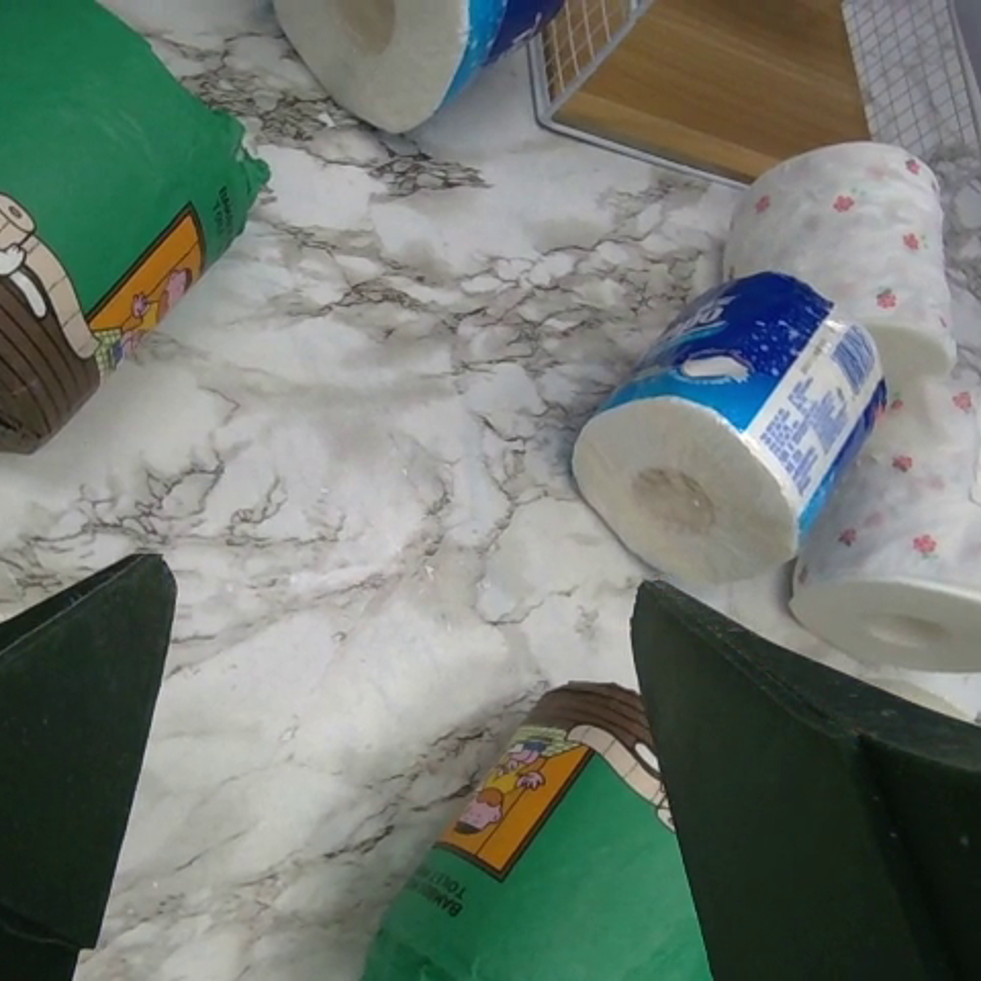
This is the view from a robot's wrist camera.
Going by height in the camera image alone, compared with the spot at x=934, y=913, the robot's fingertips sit higher.
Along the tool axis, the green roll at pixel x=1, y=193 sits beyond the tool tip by 118 mm.
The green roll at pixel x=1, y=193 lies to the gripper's left.
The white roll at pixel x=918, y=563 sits 330 mm from the gripper's fingertips.
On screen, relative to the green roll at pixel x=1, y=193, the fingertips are lower.
